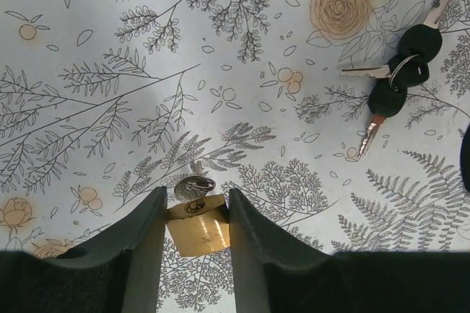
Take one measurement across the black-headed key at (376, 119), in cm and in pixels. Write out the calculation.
Physical size ≈ 5.2 cm
Edges: (358, 158), (394, 84)
Size in the image = √((394 - 358)² + (158 - 84)²) = 82 px
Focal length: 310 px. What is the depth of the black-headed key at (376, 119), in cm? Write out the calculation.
Distance from the camera = focal length · physical size / size in the image = 310 · 5.2 / 82 = 19.7 cm
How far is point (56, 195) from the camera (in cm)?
19.0
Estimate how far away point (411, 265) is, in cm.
3.3
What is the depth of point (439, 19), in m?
0.194
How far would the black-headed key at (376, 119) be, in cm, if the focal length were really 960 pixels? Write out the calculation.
Distance from the camera = focal length · physical size / size in the image = 960 · 5.2 / 82 = 60.9 cm
